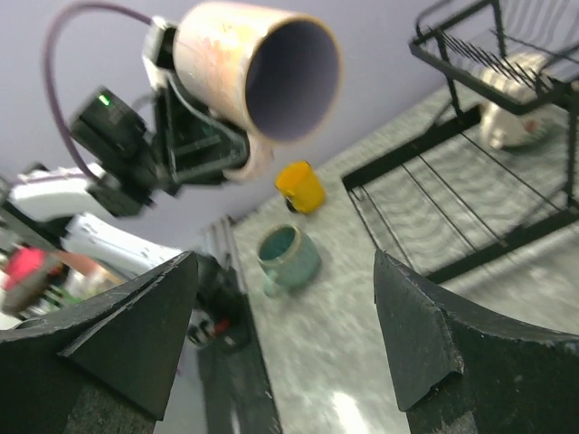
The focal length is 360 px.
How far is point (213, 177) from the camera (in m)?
0.319
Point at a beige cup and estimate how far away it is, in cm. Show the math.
Location: (264, 65)
Opposite edges: (175, 59), (338, 86)
Apparent size = √((338 − 175)² + (86 − 59)²) = 165 px
Actual size ≈ 13.8 cm
Depth = focal length × actual size ÷ apparent size = 360 × 13.8 ÷ 165 = 30.1 cm
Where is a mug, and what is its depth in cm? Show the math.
Location: (288, 255)
Opposite edges: (275, 227), (297, 287)
Apparent size = √((297 − 275)² + (287 − 227)²) = 64 px
Actual size ≈ 12.0 cm
Depth = focal length × actual size ÷ apparent size = 360 × 12.0 ÷ 64 = 67.5 cm
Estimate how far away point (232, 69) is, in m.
0.233
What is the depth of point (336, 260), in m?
0.668
